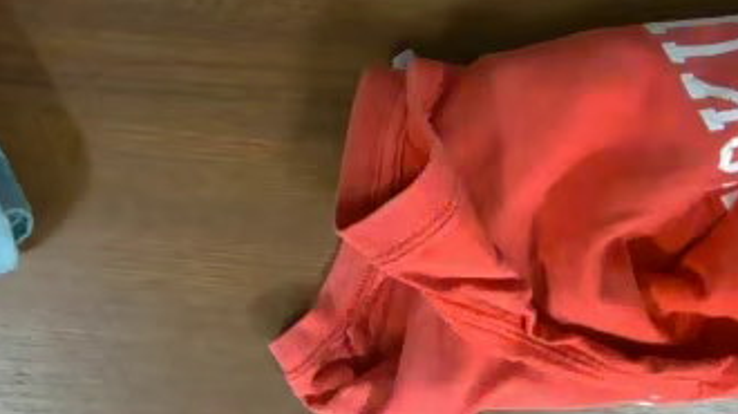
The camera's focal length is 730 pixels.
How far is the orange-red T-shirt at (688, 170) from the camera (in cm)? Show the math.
Actual size ≈ 15.0 cm
Opposite edges: (681, 24), (700, 397)
Size in pixels = √((700 - 681)² + (397 - 24)²) = 373 px
Depth = focal length × actual size / size in pixels = 730 × 15.0 / 373 = 29.4 cm
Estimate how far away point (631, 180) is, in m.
0.272
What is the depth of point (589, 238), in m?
0.278
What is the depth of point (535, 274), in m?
0.292
